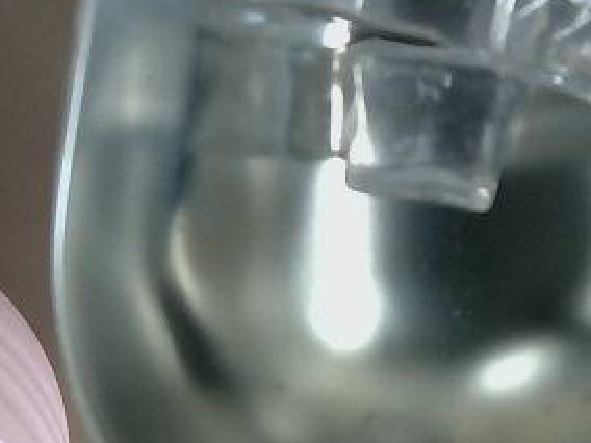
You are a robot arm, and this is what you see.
Input: Please tell me the depth of point (117, 202) as seen from the camera. (in millimetres) Leave out the unit.
Output: 186
Input: Please tell me the depth of point (105, 250) as seen from the camera. (in millimetres) Leave out the unit.
Output: 180
Input: Please tell me the depth of point (80, 319) as seen from the camera. (in millimetres) Leave out the unit.
Output: 174
